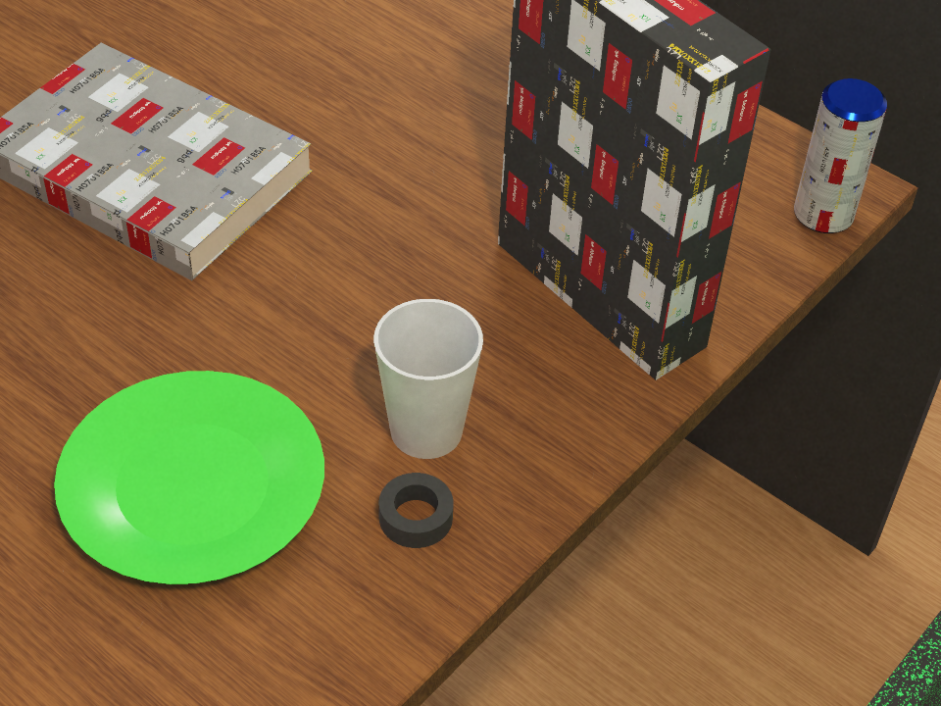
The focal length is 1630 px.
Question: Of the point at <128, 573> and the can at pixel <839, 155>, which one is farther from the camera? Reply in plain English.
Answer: Between the can at pixel <839, 155> and the point at <128, 573>, the one lying at greater depth is the can at pixel <839, 155>.

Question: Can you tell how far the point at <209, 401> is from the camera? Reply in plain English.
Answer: The depth at the point at <209, 401> is 1.25 m.

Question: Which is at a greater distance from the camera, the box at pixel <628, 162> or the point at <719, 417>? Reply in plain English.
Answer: Comparing how far the box at pixel <628, 162> and the point at <719, 417> are from the camera, the farther is the point at <719, 417>.

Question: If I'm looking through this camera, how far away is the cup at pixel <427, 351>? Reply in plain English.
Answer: From the lens, the cup at pixel <427, 351> is about 1.23 m away.

